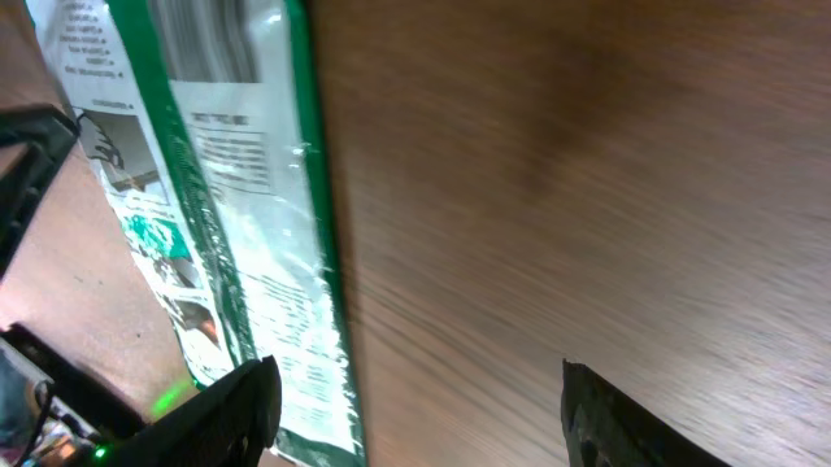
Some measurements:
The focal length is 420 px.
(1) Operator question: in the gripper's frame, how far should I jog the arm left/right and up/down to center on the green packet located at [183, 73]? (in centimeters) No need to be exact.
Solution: 8 cm to the left and 6 cm up
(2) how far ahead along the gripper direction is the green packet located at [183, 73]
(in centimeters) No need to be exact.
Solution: 9 cm
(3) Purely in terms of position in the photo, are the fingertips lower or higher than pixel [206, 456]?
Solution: higher
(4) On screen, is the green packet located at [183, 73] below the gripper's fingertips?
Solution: no
